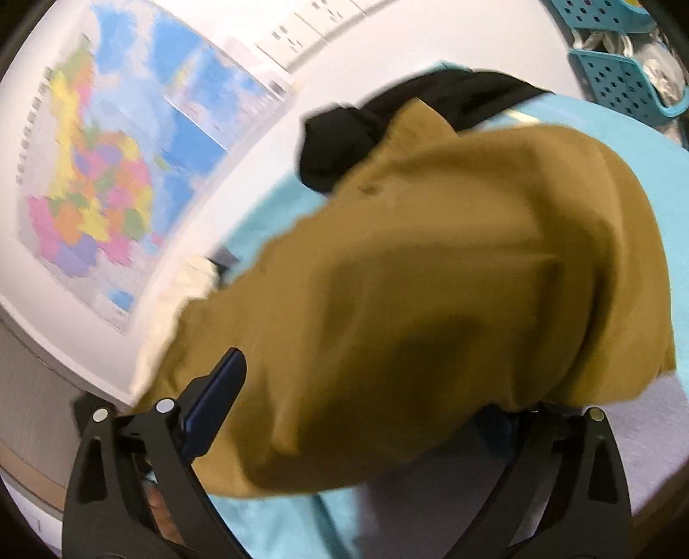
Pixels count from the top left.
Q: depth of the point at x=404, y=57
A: Approximately 0.322 m.
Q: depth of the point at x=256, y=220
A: Approximately 0.481 m.
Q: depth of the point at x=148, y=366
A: Approximately 0.402 m.
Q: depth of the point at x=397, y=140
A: Approximately 0.193 m.
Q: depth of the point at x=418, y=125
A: Approximately 0.184 m.
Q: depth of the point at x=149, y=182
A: Approximately 0.401 m.
